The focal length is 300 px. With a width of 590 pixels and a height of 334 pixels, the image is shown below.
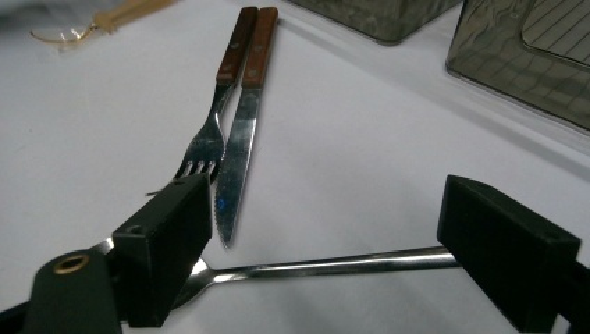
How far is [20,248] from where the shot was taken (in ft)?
0.481

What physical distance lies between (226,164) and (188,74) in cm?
10.1

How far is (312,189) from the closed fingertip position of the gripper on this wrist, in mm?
38

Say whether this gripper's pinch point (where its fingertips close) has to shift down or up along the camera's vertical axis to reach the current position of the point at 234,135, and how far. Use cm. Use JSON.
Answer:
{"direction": "up", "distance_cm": 2.4}

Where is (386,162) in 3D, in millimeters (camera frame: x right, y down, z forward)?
(47, -3, 156)

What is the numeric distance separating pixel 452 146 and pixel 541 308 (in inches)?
4.26

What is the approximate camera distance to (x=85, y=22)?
29.8 centimetres

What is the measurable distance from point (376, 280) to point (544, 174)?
9.8 cm

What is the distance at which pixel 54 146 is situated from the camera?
0.190 metres

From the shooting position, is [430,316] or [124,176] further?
[124,176]

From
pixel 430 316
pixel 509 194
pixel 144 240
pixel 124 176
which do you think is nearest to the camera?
pixel 144 240

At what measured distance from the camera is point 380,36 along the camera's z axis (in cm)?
21.8

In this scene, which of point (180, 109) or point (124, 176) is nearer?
point (124, 176)

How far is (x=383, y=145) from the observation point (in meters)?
0.163

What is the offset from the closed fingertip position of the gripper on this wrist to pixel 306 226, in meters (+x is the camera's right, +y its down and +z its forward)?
(-0.003, 0.021, 0.026)

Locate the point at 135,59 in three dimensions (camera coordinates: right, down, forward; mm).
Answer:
(-130, -88, 245)

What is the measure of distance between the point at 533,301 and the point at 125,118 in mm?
220

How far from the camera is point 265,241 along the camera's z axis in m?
0.136

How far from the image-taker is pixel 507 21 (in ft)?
0.509

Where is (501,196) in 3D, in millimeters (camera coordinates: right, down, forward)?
(53, 8, 77)

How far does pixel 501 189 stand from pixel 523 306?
3.57 inches

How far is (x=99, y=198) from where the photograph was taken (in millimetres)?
161

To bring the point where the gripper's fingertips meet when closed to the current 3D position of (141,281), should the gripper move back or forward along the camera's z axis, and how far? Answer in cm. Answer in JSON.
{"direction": "back", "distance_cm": 4.9}

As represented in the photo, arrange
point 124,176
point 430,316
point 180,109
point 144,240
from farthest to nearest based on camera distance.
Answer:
point 180,109 > point 124,176 > point 430,316 > point 144,240

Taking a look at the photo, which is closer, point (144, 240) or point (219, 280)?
point (144, 240)

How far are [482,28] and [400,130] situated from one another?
0.236 ft

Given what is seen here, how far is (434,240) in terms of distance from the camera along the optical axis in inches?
5.06
